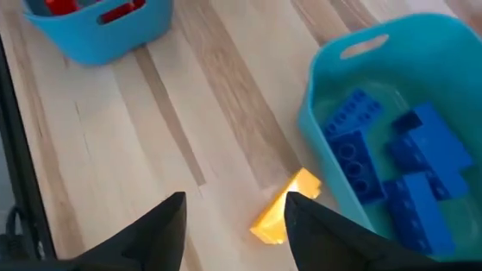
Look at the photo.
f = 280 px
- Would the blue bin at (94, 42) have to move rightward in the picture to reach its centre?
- yes
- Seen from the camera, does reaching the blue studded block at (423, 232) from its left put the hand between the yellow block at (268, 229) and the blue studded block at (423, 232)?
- yes
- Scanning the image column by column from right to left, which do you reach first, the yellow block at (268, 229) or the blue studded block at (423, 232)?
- the blue studded block
